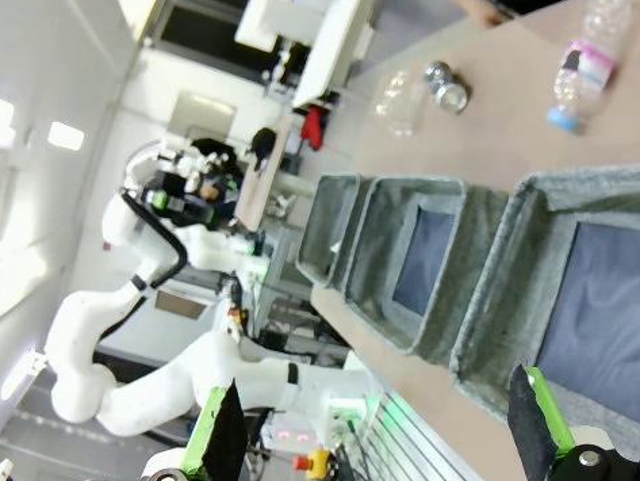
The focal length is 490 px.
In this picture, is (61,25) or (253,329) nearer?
(253,329)

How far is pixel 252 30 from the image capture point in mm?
5847

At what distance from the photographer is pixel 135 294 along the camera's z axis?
104.7cm

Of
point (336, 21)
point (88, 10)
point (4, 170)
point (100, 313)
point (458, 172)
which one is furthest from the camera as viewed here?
point (88, 10)

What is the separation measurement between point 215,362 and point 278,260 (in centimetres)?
153.2

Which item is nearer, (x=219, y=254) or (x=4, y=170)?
(x=219, y=254)

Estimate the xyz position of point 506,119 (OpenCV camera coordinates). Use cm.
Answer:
(25.2, -16.7, 62.8)

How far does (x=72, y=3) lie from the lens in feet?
10.766

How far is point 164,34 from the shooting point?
5850mm

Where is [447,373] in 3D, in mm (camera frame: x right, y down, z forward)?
(161, 169, 599)

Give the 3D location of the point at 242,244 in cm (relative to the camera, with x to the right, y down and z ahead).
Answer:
(-47.0, 2.3, 297.7)

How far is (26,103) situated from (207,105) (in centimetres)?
304.1

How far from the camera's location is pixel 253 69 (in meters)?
6.077

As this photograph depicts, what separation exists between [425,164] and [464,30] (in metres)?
2.565

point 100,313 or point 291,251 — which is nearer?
point 100,313

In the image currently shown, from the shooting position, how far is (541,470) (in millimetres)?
97

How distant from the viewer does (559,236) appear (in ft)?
1.509

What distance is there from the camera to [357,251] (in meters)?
0.805

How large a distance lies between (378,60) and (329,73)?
104.30 inches

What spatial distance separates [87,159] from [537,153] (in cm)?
566.5

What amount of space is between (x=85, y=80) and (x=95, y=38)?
434 millimetres

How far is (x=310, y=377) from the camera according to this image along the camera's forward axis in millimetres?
1070

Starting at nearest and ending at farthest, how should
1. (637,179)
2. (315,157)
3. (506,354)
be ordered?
(637,179), (506,354), (315,157)
